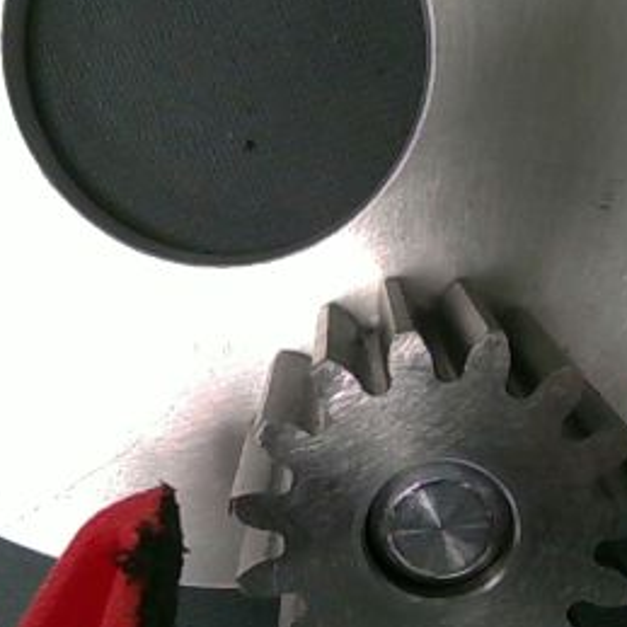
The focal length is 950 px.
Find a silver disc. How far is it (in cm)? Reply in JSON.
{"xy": [37, 369], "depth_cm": 11.6}
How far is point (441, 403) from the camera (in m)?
0.087
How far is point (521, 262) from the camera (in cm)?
11.3
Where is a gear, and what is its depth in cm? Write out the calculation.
Location: (432, 490)
Edges: (243, 458), (624, 537)
Apparent span = sqrt((624 - 243)^2 + (537 - 458)^2) = 389 px
Real span: about 3.8 cm
Depth = focal length * real span / apparent span = 950 * 3.8 / 389 = 9.3 cm
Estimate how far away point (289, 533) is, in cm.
8.9
